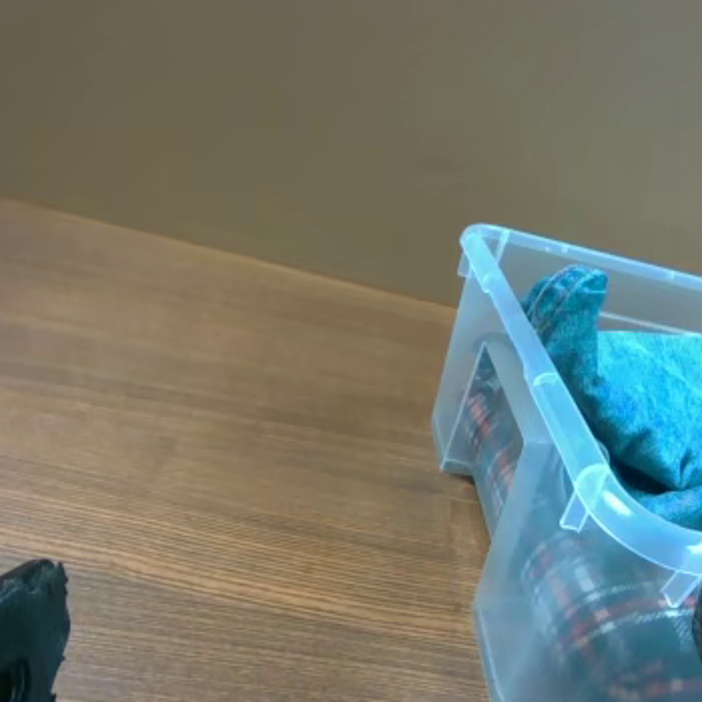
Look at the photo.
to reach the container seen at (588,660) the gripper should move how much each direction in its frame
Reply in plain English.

To get to the container: 7.1 cm to the right, 12.2 cm down and 8.8 cm forward.

